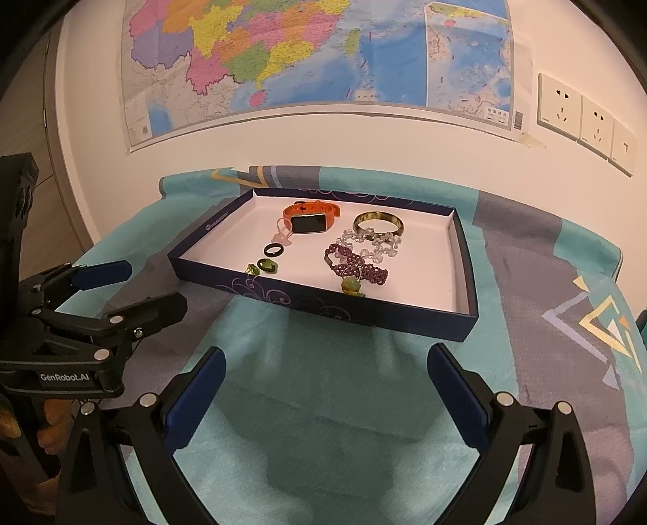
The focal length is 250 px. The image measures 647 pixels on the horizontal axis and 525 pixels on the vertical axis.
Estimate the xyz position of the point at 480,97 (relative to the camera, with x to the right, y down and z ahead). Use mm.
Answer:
(219, -256, 226)

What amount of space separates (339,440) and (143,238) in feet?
1.331

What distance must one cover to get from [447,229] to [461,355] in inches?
7.41

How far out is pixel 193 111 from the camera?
376mm

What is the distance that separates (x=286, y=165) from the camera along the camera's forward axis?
15.62 inches

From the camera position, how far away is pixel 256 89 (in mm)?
322

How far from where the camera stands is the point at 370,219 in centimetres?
31.3

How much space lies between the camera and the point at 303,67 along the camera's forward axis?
280 millimetres

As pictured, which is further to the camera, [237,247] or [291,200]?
[291,200]

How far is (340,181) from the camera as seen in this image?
0.368 meters

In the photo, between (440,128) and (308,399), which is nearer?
(308,399)

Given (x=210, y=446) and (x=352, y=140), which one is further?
(x=352, y=140)

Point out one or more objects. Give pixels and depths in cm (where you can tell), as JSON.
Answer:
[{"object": "purple bead bracelet", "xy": [356, 265]}, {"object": "black ring", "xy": [274, 249]}, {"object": "shallow navy tray", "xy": [324, 303], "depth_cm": 18.7}, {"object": "orange smartwatch", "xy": [309, 218], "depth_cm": 28.0}, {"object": "brown-green bangle", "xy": [378, 222]}]

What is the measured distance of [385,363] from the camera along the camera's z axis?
0.534 ft

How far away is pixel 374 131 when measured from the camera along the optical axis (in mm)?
320

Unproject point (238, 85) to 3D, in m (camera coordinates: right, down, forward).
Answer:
(-0.155, -0.347, 0.322)

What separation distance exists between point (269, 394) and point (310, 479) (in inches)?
2.48

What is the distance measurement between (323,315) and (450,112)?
0.328 metres
